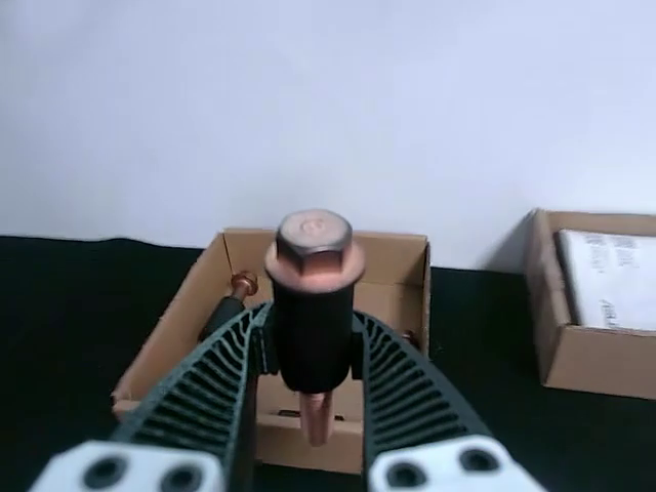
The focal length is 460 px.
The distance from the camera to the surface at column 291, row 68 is 13.0 in.
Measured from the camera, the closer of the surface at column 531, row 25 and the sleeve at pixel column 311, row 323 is the sleeve at pixel column 311, row 323.
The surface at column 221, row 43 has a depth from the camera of 13.1 in.
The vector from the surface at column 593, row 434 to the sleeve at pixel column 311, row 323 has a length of 9.5 in.
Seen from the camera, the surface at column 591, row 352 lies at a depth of 10.4 in.
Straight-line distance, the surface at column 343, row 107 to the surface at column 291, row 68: 1.8 in.
